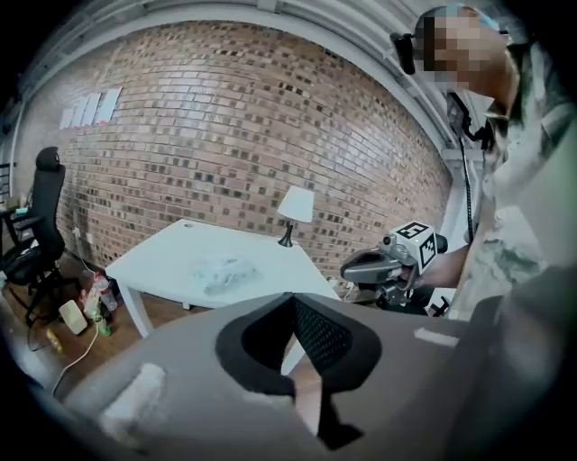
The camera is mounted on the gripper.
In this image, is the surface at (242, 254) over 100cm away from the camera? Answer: No
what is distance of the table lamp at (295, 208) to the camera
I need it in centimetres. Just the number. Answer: 71.5
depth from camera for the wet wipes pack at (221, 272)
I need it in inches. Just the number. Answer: 13.9
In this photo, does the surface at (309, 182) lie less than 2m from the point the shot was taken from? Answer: Yes
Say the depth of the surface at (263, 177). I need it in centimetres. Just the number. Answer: 79.2
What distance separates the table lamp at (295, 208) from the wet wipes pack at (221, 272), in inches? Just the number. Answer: 19.1
